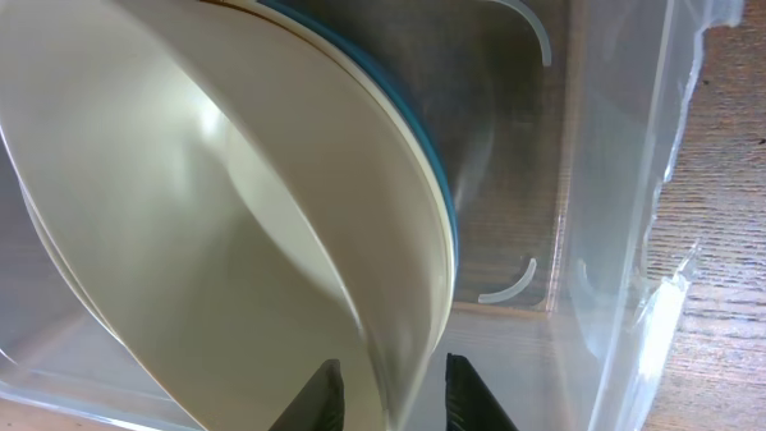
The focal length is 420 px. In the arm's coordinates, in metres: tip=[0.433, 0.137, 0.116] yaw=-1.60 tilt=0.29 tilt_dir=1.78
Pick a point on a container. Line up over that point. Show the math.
Container: pixel (558, 133)
Going straight down, the gripper lands at: (454, 183)
Error right in the picture ≈ 0.042 m
Error up in the picture ≈ 0.028 m
Picture right, in the arm's axes = (cos(yaw), sin(yaw)) = (cos(-1.60), sin(-1.60)) = (-0.029, -1.000)
Picture up, in the arm's axes = (-sin(yaw), cos(yaw)) = (1.000, -0.029)
Move = error right × picture right + error up × picture up = 0.042 × (-0.029, -1.000) + 0.028 × (1.000, -0.029) = (0.027, -0.043) m
Goal = tip + move = (0.433, 0.137) + (0.027, -0.043) = (0.460, 0.094) m
Length of the move = √(0.027² + (-0.043)²) = 0.051 m
Lined up to begin with (within 0.02 m)? 0.051 ≥ 0.02, so no
